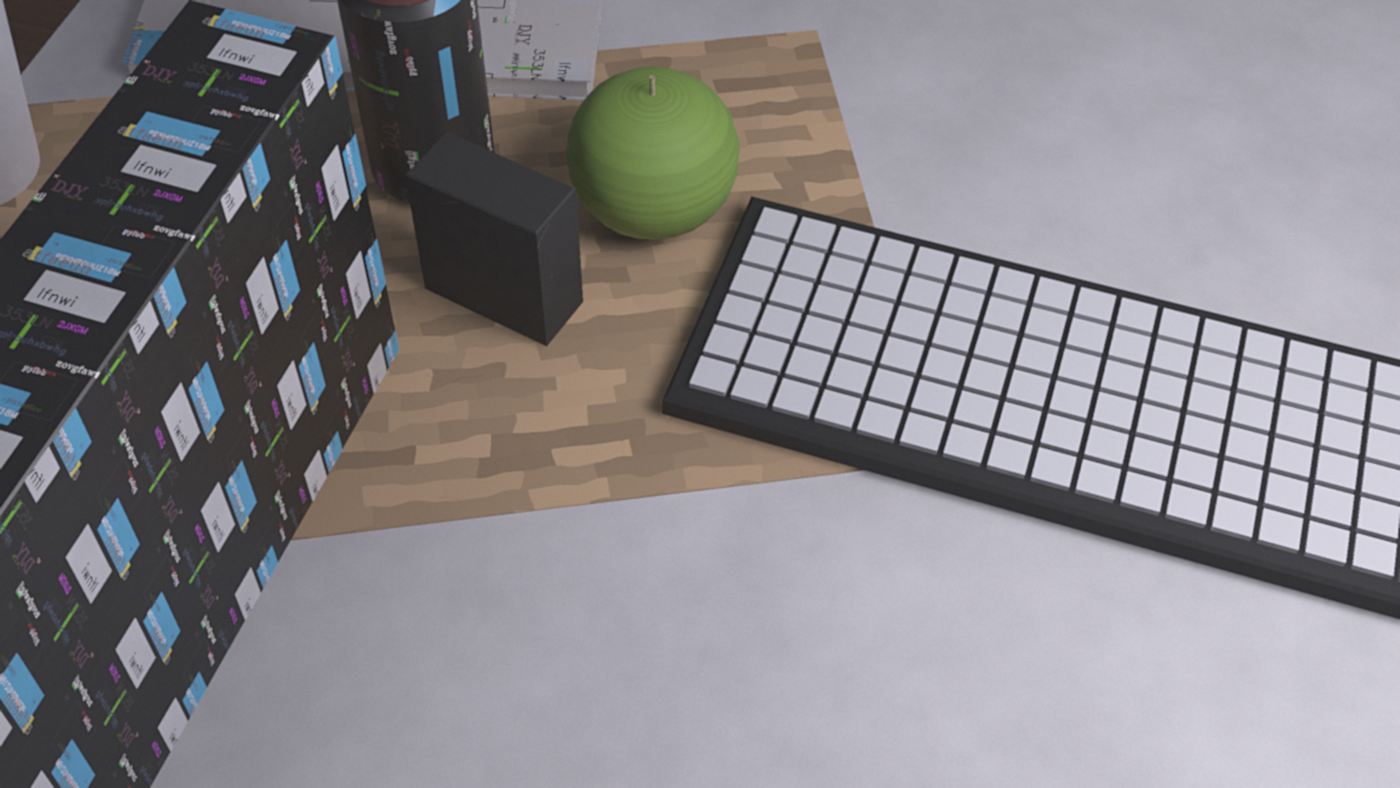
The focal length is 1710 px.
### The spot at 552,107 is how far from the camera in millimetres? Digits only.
872

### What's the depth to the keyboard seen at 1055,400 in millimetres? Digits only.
742

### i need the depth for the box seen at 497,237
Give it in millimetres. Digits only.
734

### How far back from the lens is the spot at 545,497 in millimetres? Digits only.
729

